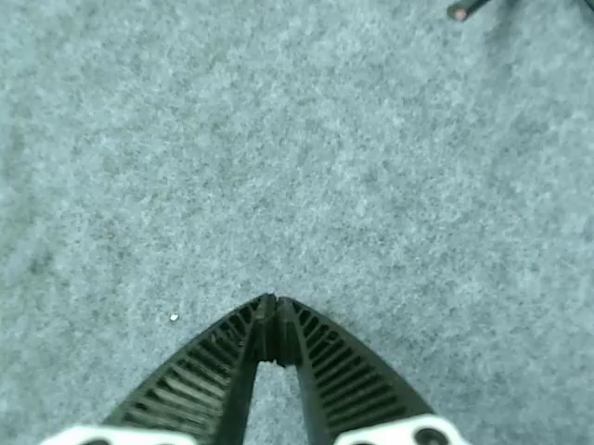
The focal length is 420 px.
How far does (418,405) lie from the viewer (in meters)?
0.084

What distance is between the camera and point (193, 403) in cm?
8.4

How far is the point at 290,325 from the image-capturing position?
114mm

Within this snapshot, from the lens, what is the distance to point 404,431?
0.076 meters

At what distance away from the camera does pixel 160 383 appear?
90 mm

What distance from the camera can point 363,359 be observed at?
0.098 meters

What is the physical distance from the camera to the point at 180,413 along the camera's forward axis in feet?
0.266

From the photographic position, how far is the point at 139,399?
84 mm

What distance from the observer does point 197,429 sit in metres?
0.078
